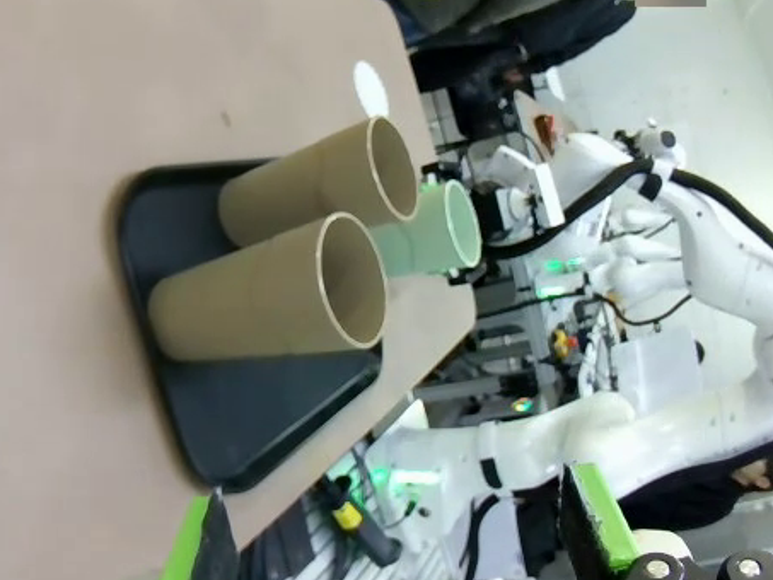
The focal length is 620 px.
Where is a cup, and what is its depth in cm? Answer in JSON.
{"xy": [301, 292], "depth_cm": 34.9}
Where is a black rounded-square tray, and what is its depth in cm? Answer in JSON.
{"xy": [239, 413], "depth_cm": 46.2}
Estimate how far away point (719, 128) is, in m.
4.101
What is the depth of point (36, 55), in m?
0.419
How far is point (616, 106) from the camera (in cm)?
435.3
